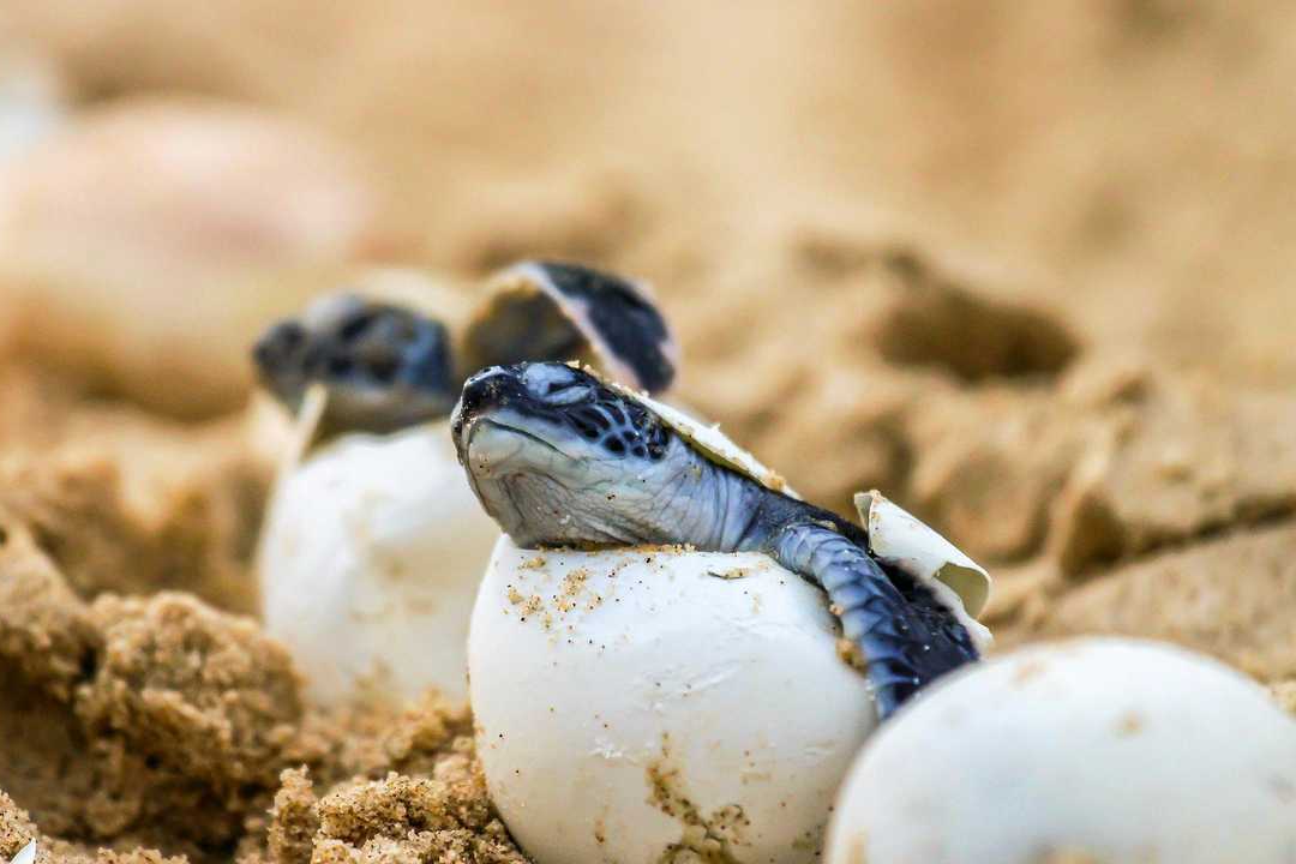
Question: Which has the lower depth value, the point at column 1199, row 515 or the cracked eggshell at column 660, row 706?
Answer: cracked eggshell at column 660, row 706

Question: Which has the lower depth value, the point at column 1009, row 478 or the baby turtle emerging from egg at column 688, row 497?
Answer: baby turtle emerging from egg at column 688, row 497

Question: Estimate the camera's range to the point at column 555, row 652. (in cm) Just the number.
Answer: 25.4

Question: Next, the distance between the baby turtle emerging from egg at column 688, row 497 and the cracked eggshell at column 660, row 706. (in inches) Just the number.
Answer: 1.0

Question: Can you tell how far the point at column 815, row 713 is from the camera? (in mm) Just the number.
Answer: 246

